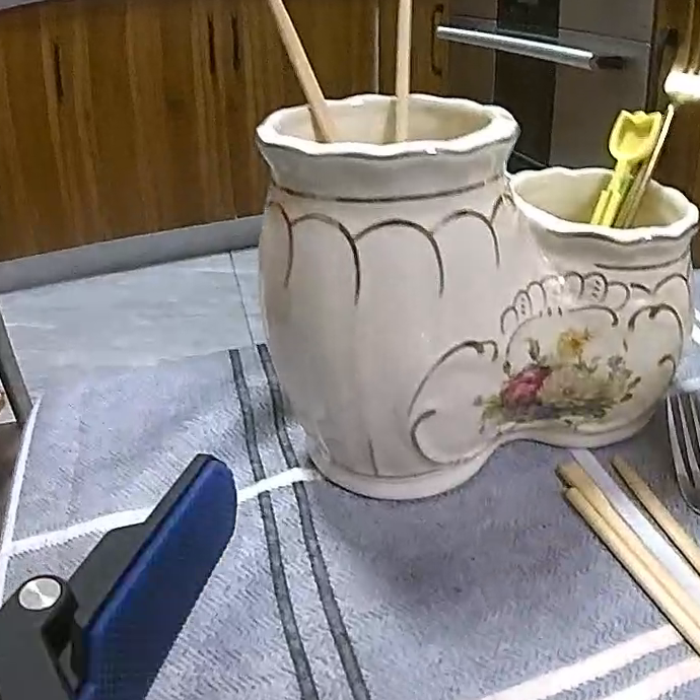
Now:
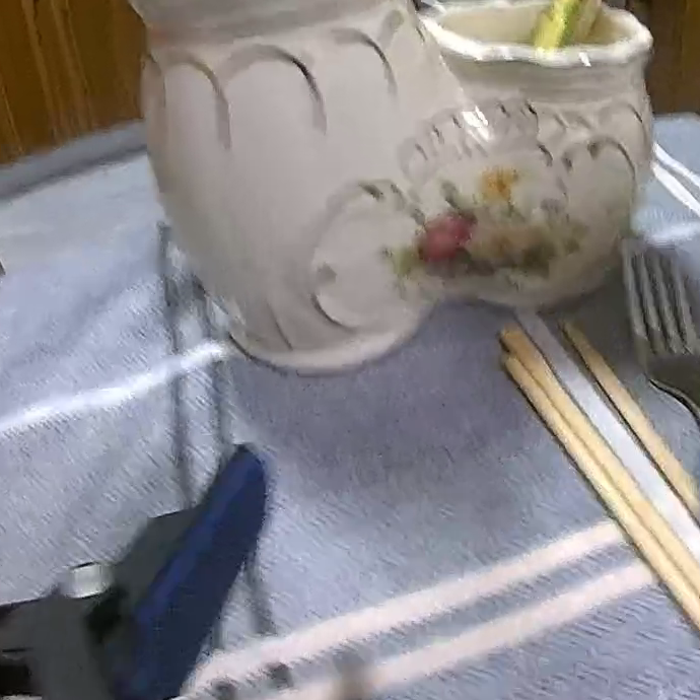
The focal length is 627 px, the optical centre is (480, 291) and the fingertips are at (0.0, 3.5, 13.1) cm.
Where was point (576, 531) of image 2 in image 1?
[639, 633]
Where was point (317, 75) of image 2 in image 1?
[440, 246]
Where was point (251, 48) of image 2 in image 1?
[385, 216]
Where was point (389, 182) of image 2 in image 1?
[490, 340]
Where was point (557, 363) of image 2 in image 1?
[611, 494]
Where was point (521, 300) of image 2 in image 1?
[577, 440]
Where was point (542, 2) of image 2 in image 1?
[601, 177]
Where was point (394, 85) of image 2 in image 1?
[498, 257]
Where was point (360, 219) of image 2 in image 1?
[461, 370]
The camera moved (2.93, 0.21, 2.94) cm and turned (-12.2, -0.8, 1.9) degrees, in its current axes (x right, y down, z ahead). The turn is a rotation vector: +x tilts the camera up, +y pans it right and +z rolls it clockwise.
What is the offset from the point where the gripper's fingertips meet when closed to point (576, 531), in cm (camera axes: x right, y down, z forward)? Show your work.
Same point in image 1: (639, 633)
Lens distortion: too large to triangulate
Estimated depth: about 16.0 cm
Right of the camera: about 2.6 cm
Down from the camera: about 6.5 cm
From the fingertips = (right, down, depth) - fingertips = (2.6, 6.5, 16.0) - (0.0, 3.5, 13.1) = (2.6, 3.0, 2.9) cm
Between the fingers? no
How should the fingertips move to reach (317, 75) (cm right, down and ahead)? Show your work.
Same point in image 1: (440, 246)
Lens distortion: too large to triangulate
Estimated depth: about 14.1 cm
Right of the camera: about -3.9 cm
Down from the camera: about -5.2 cm
From the fingertips = (right, down, depth) - fingertips = (-3.9, -5.2, 14.1) - (0.0, 3.5, 13.1) = (-3.9, -8.7, 1.0) cm
Between the fingers? no
